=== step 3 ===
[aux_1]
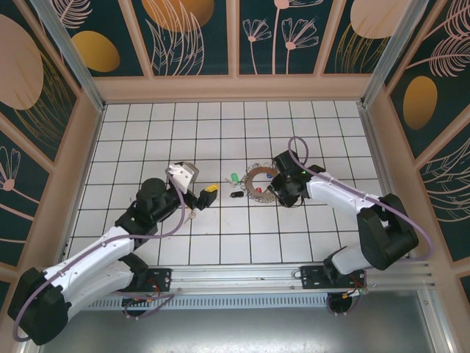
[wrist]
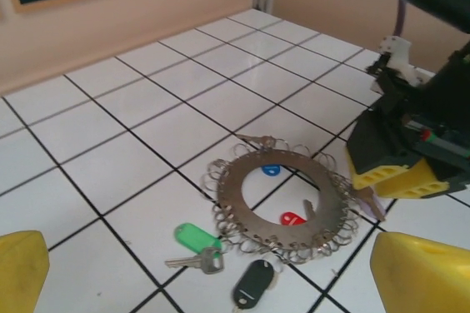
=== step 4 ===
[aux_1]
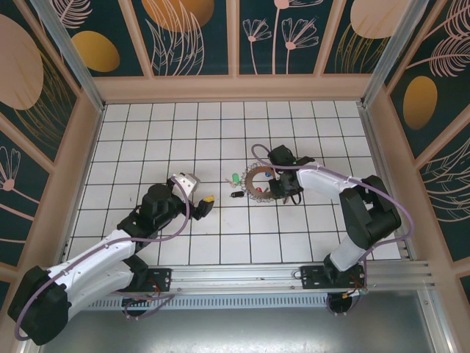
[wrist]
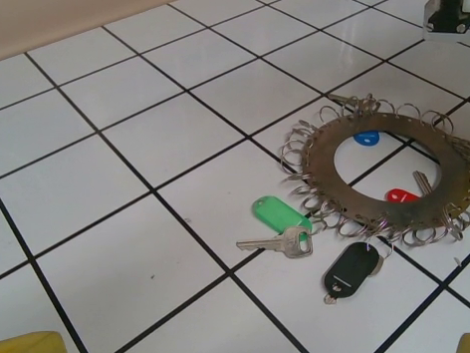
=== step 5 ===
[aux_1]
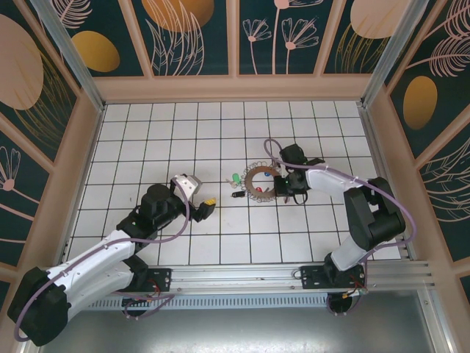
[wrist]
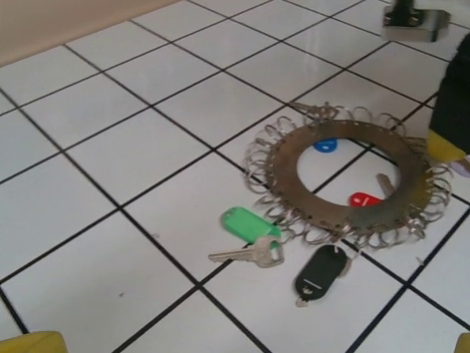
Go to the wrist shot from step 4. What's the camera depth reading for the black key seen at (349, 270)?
26.0 cm
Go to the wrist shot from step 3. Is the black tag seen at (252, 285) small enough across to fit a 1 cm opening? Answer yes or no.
No
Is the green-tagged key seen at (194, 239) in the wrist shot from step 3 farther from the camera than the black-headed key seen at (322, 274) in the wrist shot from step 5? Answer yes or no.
Yes
